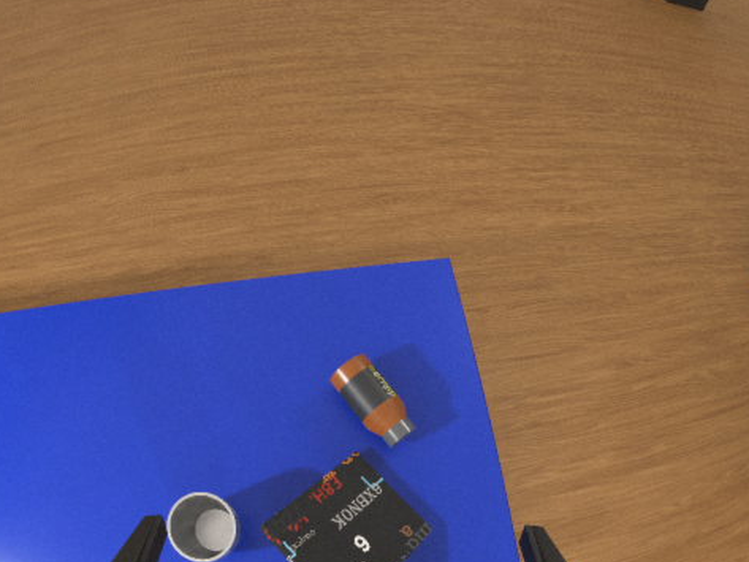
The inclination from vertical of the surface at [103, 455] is 90°.
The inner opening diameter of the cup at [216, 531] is 5 cm.
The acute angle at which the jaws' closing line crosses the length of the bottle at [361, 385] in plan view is 51°.
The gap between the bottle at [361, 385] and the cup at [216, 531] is 14 cm.
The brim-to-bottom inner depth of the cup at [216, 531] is 6 cm.
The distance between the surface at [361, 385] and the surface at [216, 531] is 19 cm.
